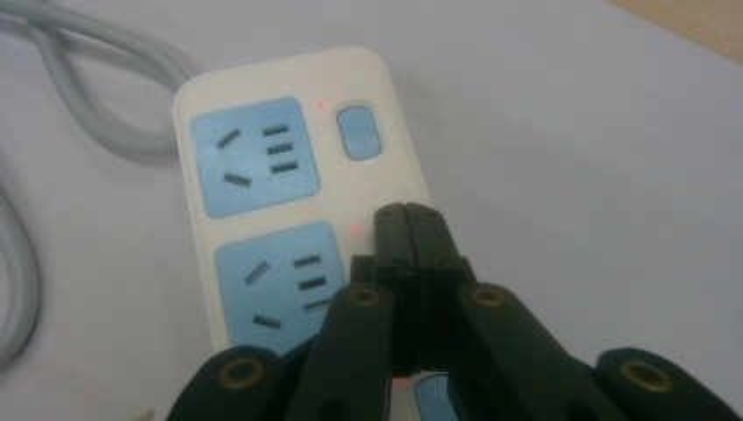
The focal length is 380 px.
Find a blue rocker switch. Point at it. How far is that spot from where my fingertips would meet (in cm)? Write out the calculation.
Where the fingertips would meet: at (400, 239), depth ≈ 11.2 cm
Blue rocker switch: at (360, 132), depth ≈ 12.0 cm
Ahead = object depth − fingertip depth = 12.0 − 11.2 = 0.8 cm
Right of the fingertips ≈ -1.2 cm
Down from the fingertips ≈ -3.3 cm
Straight-line distance = √(ahead² + right² + down²) = √(0.8² + (-1.2)² + (-3.3)²) = 3.6 cm
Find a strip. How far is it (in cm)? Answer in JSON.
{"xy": [279, 209], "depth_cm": 11.2}
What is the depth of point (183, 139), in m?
0.116
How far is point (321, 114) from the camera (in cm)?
12.1
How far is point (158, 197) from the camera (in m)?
0.139
